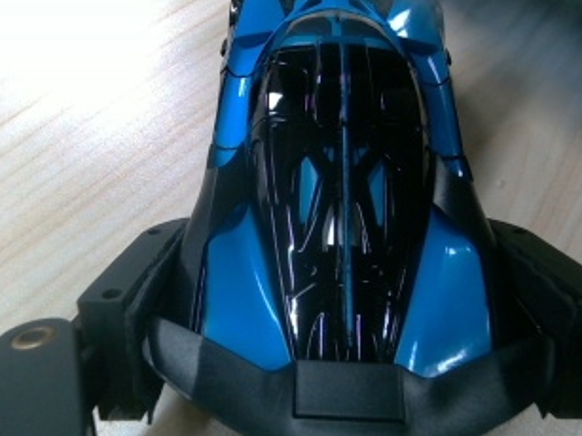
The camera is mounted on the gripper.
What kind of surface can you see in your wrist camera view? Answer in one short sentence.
It is a pale surface with a wood-grain look.

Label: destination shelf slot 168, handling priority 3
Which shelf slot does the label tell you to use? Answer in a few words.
Shelf slot 168

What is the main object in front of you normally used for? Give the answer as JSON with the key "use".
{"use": "playing with or displaying as a model car"}

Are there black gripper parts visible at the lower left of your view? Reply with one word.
Yes

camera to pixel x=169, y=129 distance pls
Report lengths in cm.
13.5

